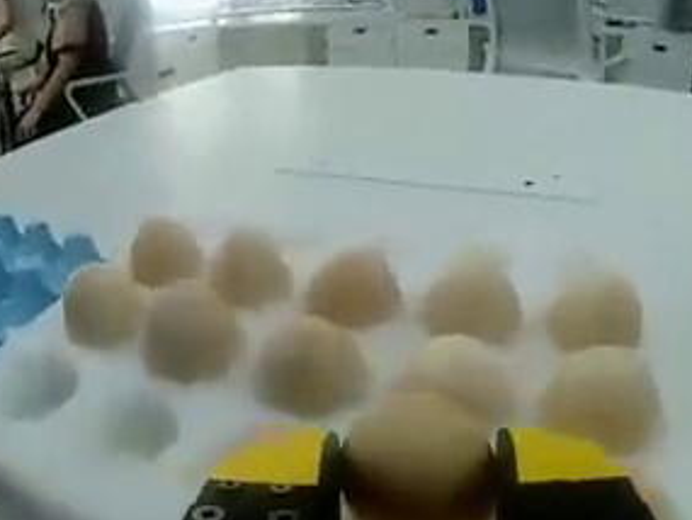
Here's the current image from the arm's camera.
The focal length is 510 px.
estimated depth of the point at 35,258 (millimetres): 267
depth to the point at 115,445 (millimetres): 162
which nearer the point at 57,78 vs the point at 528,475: point at 528,475
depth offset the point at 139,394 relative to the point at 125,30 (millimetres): -1763
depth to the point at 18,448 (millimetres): 155
